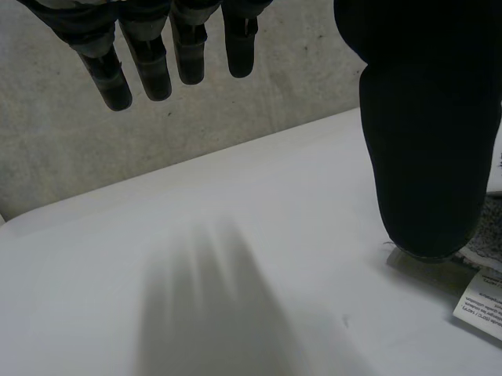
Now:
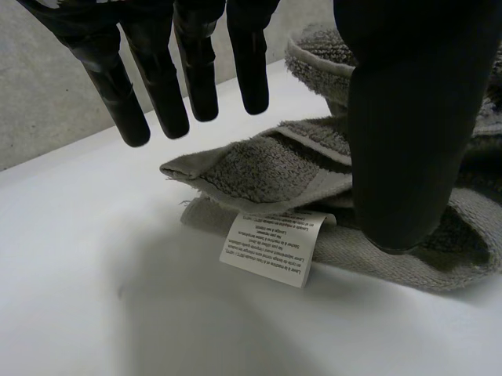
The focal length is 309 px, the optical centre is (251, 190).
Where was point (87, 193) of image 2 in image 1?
[266, 204]
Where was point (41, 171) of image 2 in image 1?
[211, 172]
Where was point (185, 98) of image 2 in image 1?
[331, 117]
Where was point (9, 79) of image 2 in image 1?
[193, 90]
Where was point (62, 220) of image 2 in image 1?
[253, 227]
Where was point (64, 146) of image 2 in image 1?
[221, 149]
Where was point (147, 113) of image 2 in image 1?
[294, 128]
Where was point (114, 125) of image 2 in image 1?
[263, 136]
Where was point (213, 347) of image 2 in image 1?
out of view
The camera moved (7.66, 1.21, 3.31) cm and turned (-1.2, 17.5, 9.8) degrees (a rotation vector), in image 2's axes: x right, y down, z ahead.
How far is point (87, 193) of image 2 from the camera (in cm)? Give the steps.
Match in image 1: (266, 204)
Lens distortion: small
Corrected for the turn = (266, 204) rotated by (1.2, -17.5, -9.8) degrees = (172, 203)
Parallax in x = 172 - 87 = 85 px
Pixels from centre = 172 - 251 = -79 px
Depth = (focal length · move right - pixels from centre · move ahead) / parallax = (309 · 7.66 - (-79) · 3.31) / 85 = (2366.94 - (-261.49)) / 85 = 2628.43 / 85 = 30.9 cm
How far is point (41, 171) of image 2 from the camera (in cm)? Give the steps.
Match in image 1: (211, 172)
Lens distortion: small
Corrected for the turn = (211, 172) rotated by (1.2, -17.5, -9.8) degrees = (105, 180)
Parallax in x = 105 - 41 = 64 px
Pixels from centre = 105 - 251 = -146 px
Depth = (focal length · move right - pixels from centre · move ahead) / parallax = (309 · 7.66 - (-146) · 3.31) / 64 = (2366.94 - (-483.26)) / 64 = 2850.2 / 64 = 44.5 cm
